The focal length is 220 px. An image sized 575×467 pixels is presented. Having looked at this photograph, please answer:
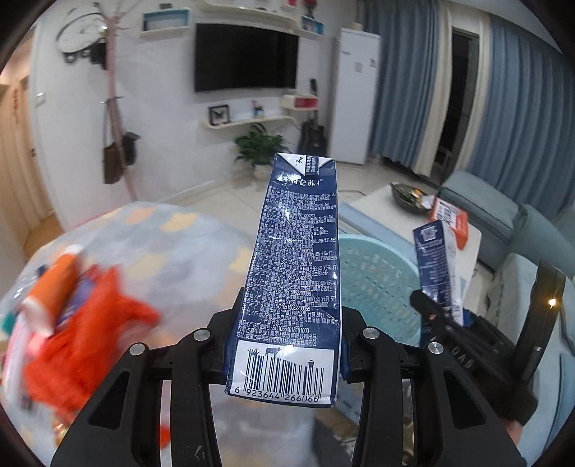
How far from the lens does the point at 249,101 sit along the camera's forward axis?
175.1cm

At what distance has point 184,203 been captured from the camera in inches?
68.59

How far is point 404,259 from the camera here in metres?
0.377

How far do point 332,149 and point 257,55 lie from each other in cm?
143.0

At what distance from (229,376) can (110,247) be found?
12.27 inches

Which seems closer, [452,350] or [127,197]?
[452,350]

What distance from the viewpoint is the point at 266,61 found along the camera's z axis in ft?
5.025

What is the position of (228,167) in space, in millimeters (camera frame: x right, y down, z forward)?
(-566, -668, 1973)

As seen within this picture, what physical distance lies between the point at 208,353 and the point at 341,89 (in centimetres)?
264.2

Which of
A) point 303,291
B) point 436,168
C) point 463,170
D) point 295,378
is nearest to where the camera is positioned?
point 295,378

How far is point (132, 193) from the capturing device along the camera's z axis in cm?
129.1

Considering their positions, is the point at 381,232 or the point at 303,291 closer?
the point at 303,291

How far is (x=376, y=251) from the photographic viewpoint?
0.424 m

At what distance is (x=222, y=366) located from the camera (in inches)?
2.59

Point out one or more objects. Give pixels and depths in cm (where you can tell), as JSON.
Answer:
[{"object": "dark-blue milk carton", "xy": [295, 273], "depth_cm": 9.5}, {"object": "crumpled orange plastic bag", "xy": [86, 334]}, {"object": "orange-and-white tube", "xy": [54, 291]}, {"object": "light-blue basket", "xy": [381, 287], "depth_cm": 42.7}, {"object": "table", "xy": [201, 252], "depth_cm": 26.2}]

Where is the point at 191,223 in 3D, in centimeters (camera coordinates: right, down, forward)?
(-14.1, -2.1, 30.2)

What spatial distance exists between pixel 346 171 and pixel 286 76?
4.131ft

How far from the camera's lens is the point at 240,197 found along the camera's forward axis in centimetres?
182.5
